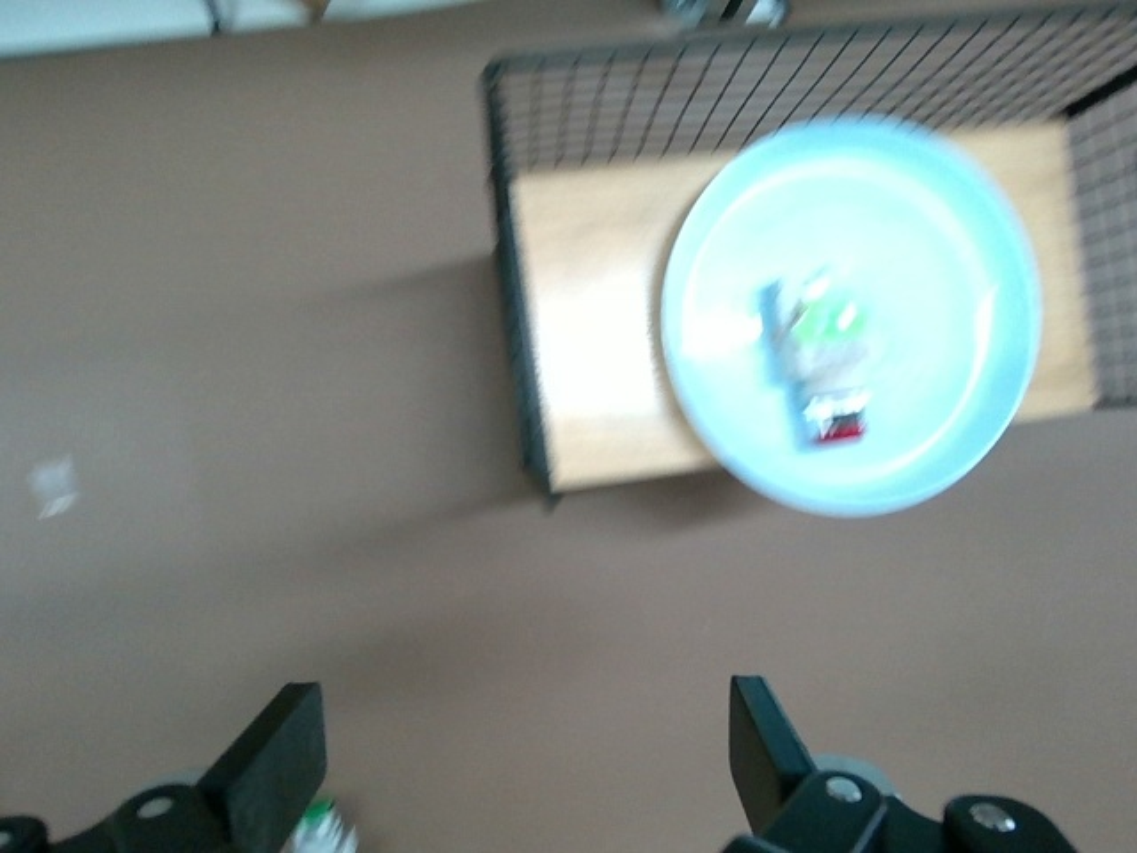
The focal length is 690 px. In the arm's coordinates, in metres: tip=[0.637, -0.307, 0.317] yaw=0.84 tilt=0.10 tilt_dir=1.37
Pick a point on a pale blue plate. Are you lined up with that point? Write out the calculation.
Pale blue plate: at (874, 199)
Going straight down, the gripper lands at: (519, 507)
Gap right in the picture ≈ 0.179 m
Gap up in the picture ≈ 0.169 m
Picture right, in the arm's axes = (cos(yaw), sin(yaw)) = (cos(0.84), sin(0.84)) = (0.667, 0.745)
Picture up, in the arm's axes = (-sin(yaw), cos(yaw)) = (-0.745, 0.667)
Move = gap right · picture right + gap up · picture up = 0.179 · (0.667, 0.745) + 0.169 · (-0.745, 0.667) = (-0.007, 0.246) m
Target = tip + move = (0.637, -0.307) + (-0.007, 0.246) = (0.630, -0.061) m
Distance to move = √((-0.007)² + 0.246²) = 0.246 m
Lined up (within 0.02 m)? 0.246 ≥ 0.02, so no
